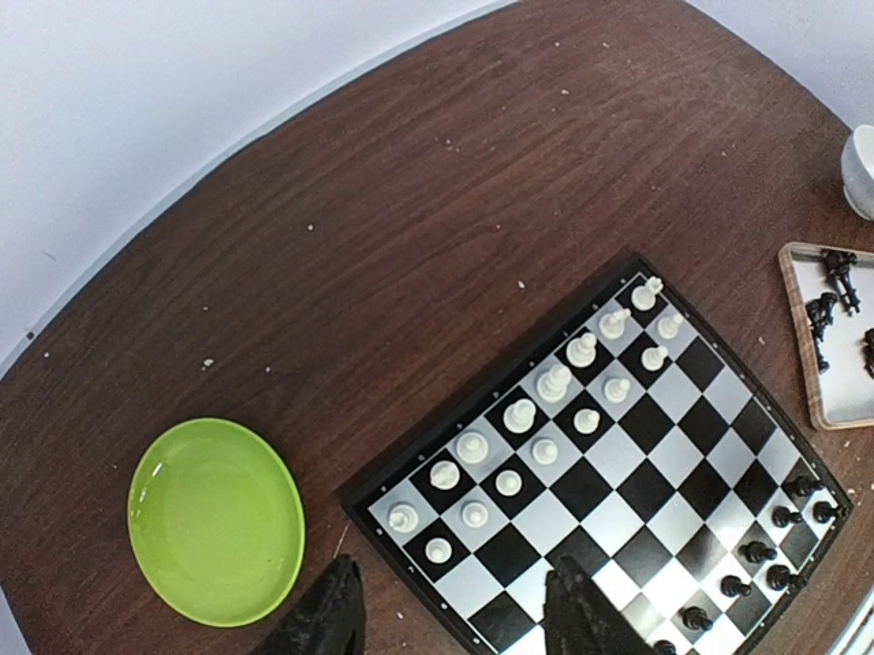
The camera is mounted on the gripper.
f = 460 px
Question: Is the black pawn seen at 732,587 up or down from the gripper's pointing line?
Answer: Down.

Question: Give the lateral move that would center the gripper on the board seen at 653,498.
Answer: 0.132 m right.

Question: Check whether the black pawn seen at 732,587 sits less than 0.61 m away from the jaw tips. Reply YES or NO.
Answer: YES.

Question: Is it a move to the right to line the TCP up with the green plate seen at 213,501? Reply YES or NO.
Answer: NO.

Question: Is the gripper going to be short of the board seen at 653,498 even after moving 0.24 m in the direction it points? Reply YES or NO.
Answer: NO.

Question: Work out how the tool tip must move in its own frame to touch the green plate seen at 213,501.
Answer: 0.175 m left / 0.141 m down / 0.154 m forward.

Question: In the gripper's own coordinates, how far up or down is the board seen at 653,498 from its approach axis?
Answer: 0.119 m down.

